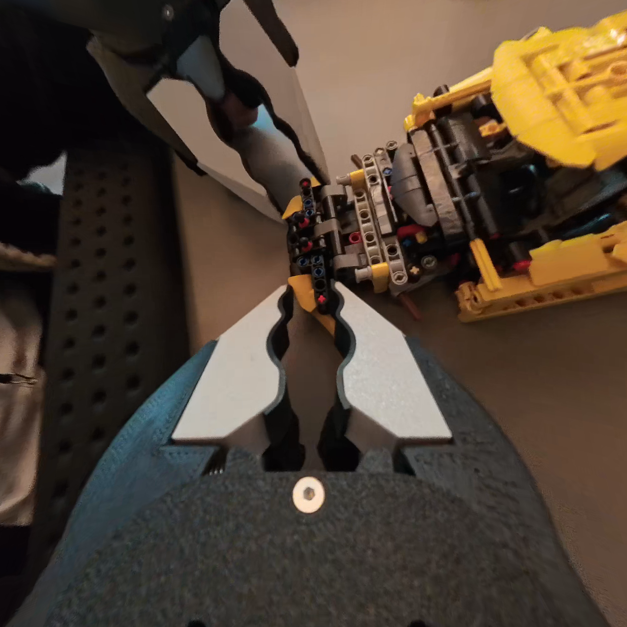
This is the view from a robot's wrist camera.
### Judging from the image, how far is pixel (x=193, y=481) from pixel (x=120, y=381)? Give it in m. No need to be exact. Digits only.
0.14

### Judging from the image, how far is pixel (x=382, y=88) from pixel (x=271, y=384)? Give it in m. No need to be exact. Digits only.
0.26

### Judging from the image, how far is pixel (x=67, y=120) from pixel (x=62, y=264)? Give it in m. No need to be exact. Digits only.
0.15

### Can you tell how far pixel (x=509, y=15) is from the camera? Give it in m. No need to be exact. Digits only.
0.21

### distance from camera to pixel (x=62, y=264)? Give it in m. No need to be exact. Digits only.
0.20

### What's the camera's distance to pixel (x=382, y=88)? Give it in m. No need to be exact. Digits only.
0.22

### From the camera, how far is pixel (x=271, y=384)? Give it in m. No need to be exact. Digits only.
0.08

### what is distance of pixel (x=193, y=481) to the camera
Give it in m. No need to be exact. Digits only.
0.06

